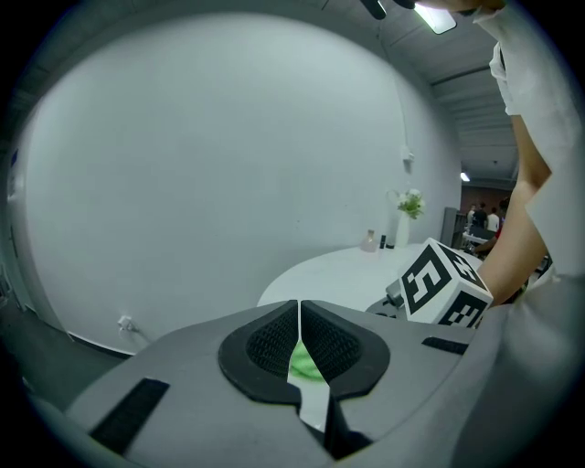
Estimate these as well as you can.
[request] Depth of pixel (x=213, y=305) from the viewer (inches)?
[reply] 20.5 inches.
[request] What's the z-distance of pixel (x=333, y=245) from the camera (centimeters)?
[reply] 64.9 centimeters.
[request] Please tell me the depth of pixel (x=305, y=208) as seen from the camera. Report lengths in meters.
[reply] 0.569 meters.
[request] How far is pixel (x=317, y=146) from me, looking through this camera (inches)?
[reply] 20.7 inches.
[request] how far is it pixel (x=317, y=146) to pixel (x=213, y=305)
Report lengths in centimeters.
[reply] 82.9 centimeters.
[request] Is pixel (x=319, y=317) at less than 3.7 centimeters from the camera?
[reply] No.
